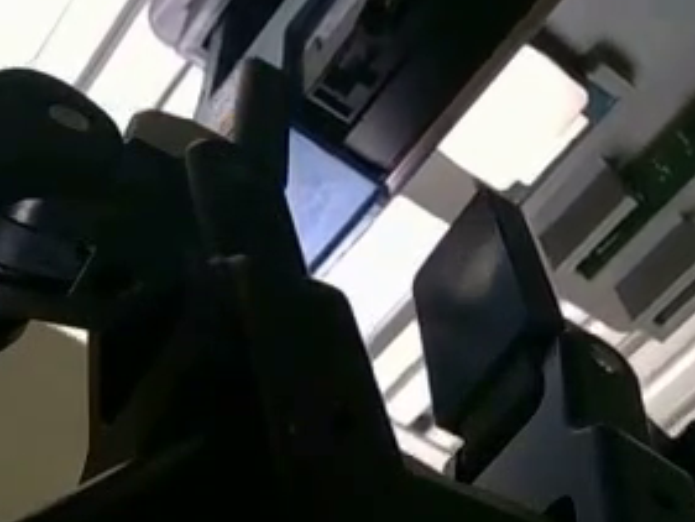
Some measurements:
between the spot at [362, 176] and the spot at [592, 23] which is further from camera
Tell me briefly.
It would be the spot at [592, 23].
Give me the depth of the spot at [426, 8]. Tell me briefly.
Depth: 139 millimetres.
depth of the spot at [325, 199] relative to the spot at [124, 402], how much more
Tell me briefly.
The spot at [325, 199] is 51 millimetres farther back.
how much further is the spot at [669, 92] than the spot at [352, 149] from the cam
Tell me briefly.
My estimate is 152 millimetres.
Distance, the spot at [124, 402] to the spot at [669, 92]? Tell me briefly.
Looks like 244 millimetres.
